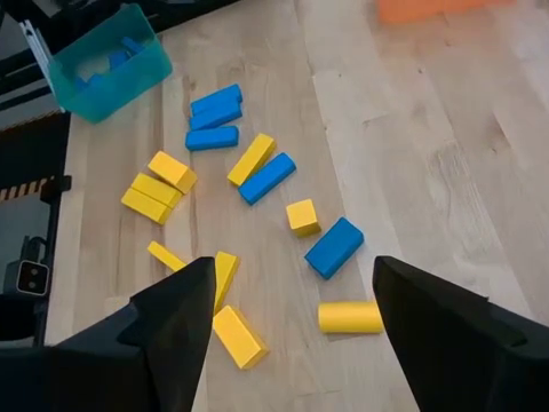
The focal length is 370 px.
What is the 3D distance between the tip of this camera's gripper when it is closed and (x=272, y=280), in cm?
31.9

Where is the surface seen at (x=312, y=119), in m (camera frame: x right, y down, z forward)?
(0.050, -0.114, 0.492)

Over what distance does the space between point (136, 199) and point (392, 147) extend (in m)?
0.341

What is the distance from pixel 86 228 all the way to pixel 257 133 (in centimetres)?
28.3

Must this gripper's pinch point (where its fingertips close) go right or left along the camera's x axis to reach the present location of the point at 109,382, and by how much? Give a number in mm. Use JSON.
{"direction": "left", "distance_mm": 28}

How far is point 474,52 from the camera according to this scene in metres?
0.466

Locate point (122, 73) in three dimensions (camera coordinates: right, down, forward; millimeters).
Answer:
(-235, -205, 564)

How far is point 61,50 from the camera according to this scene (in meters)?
0.607

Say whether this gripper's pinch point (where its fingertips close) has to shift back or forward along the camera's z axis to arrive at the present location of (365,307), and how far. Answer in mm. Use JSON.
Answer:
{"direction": "forward", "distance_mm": 252}

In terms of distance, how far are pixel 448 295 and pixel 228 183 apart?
0.424m

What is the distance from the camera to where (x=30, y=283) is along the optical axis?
0.472 meters

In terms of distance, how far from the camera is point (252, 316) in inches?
16.21

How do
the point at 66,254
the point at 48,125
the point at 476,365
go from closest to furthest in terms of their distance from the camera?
the point at 476,365 → the point at 66,254 → the point at 48,125

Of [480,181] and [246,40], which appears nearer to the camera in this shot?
[480,181]

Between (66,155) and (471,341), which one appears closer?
(471,341)

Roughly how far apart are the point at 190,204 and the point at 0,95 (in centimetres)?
55.4

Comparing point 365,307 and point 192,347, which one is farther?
point 365,307

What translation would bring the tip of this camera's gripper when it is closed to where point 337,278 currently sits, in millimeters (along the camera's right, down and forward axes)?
(61, 60, 294)

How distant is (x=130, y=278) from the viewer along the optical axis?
1.551 ft

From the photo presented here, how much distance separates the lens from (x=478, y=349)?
0.064 meters

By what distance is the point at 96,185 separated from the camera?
55.4 centimetres

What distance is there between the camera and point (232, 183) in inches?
19.15

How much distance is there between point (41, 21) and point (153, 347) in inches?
29.37

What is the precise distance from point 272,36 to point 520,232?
431 mm

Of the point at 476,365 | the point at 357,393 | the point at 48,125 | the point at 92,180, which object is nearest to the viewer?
the point at 476,365

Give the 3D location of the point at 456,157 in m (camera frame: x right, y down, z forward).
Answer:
(0.204, -0.054, 0.419)

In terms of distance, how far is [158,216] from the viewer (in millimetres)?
482
